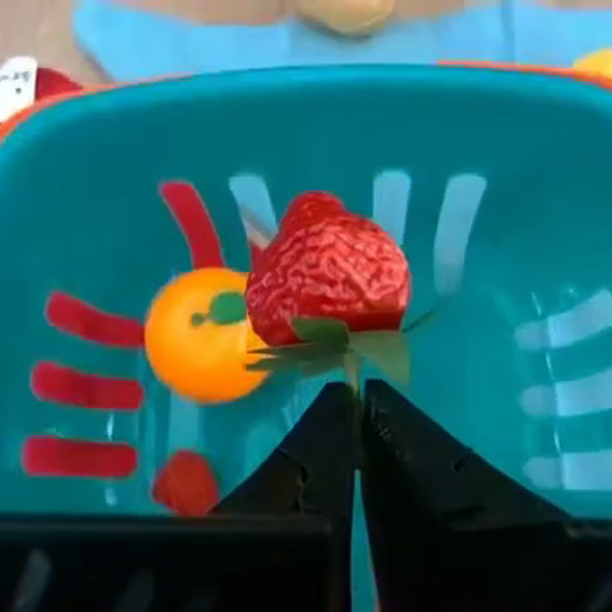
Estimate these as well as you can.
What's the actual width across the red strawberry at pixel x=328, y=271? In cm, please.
3.2cm.
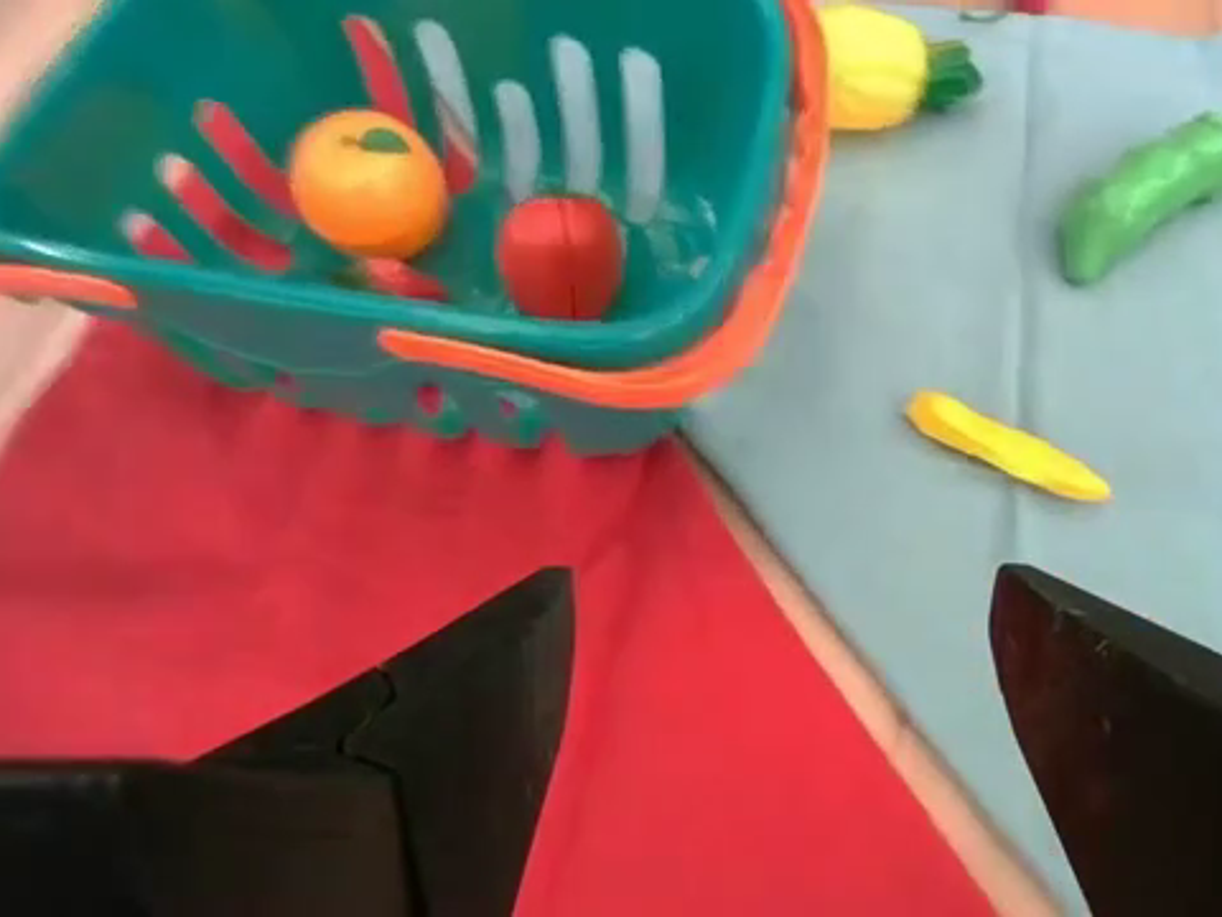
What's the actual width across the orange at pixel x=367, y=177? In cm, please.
5.2cm.
